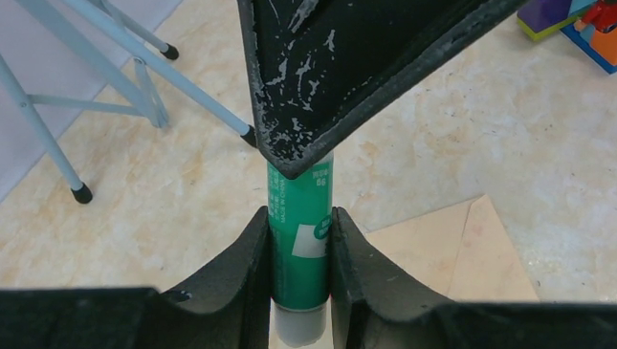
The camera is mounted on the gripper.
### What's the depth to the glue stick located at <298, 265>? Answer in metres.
0.122 m.

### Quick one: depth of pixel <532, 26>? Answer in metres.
0.398 m.

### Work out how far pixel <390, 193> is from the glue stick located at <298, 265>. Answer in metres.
0.281 m.

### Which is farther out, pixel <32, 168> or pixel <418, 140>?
Pixel <32, 168>.

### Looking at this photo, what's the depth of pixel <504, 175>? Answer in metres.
0.364 m.

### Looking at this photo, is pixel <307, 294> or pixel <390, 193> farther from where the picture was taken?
Pixel <390, 193>.

